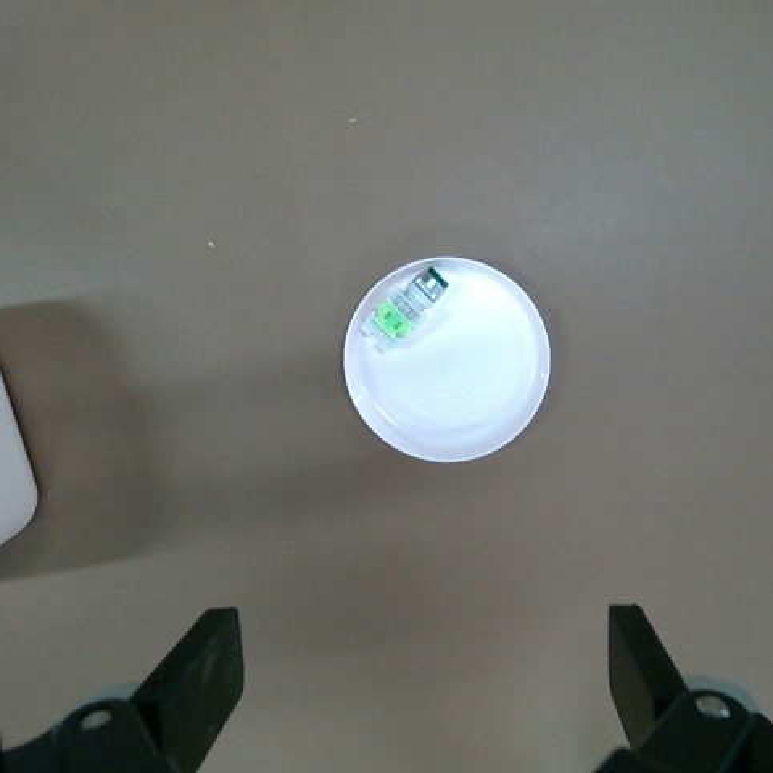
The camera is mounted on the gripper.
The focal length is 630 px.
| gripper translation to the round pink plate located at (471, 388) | right: 0.019 m, up: 0.012 m, forward: 0.415 m |
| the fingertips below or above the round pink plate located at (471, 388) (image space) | below |
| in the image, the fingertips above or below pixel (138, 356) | below |
